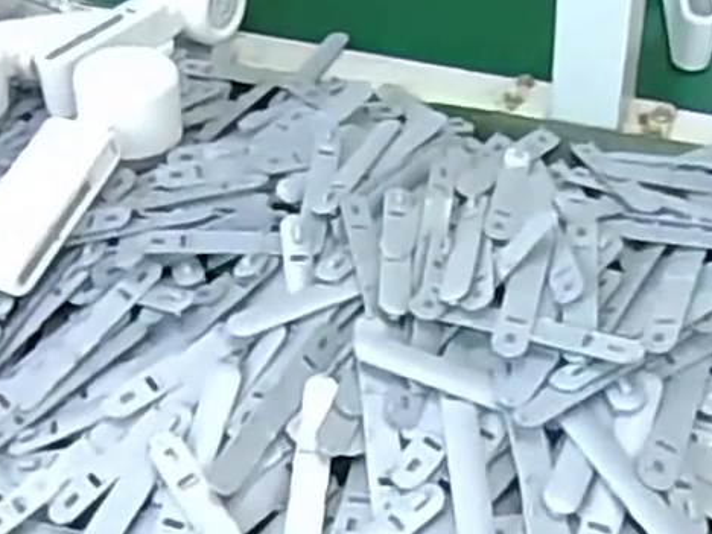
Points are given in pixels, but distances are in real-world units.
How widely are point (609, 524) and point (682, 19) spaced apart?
0.369m

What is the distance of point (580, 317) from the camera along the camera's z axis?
0.443 metres

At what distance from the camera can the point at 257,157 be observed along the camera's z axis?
0.544m

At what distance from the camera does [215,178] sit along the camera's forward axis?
21.02 inches

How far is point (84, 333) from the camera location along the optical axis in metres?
0.482

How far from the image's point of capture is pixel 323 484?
422 millimetres

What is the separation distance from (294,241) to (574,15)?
20.5 cm

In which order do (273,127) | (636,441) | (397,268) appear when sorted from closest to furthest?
1. (636,441)
2. (397,268)
3. (273,127)

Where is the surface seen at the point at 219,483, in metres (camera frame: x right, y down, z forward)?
(-0.057, 0.090, 0.411)

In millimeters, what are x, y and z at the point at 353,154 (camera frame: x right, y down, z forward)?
(-1, -62, 543)

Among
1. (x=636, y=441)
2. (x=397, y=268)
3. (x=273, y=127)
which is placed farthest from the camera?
(x=273, y=127)

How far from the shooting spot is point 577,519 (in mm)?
400

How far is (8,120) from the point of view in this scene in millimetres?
602

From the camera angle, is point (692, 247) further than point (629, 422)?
Yes

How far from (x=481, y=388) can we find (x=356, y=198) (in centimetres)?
12.9

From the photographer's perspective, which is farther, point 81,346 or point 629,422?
point 81,346

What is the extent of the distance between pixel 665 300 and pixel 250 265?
7.68 inches

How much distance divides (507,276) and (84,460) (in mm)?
208

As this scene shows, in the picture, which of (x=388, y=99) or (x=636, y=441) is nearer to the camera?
(x=636, y=441)

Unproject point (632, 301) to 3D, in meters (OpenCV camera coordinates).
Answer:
(0.126, 0.016, 0.454)

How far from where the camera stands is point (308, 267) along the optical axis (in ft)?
1.598

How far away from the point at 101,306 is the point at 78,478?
96 mm

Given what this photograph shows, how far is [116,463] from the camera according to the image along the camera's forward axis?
0.430 metres
